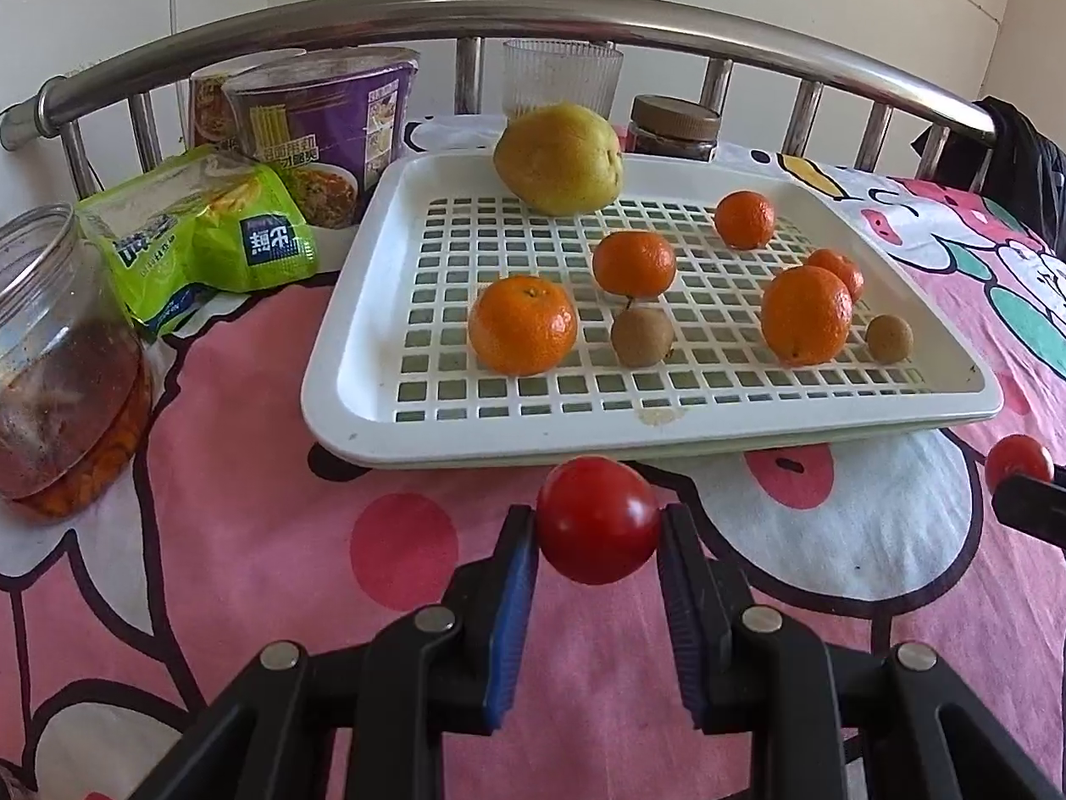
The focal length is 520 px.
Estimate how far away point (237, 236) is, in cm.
20.5
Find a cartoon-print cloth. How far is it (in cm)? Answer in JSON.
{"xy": [229, 546], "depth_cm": 14.0}
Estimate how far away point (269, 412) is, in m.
0.182
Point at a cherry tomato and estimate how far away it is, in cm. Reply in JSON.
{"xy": [596, 512], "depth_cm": 10.7}
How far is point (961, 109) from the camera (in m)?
0.570
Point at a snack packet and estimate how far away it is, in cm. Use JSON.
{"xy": [201, 225], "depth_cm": 19.3}
